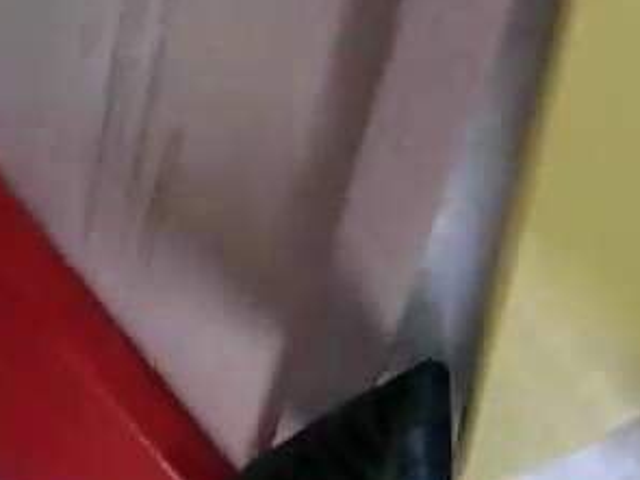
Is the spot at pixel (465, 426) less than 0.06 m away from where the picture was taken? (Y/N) N
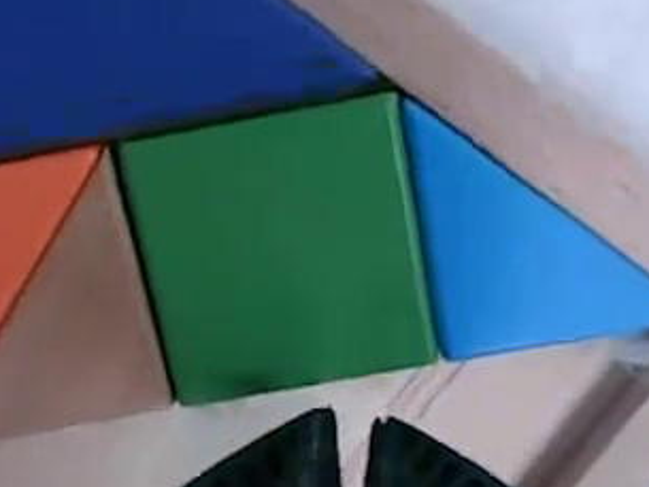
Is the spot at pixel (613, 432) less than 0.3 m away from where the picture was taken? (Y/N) Y
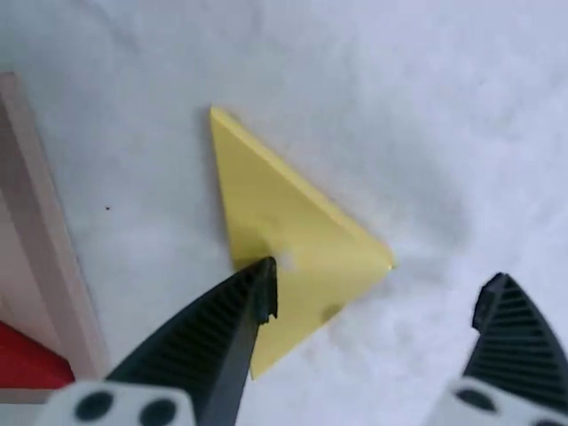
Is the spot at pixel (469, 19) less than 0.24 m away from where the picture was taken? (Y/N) Y
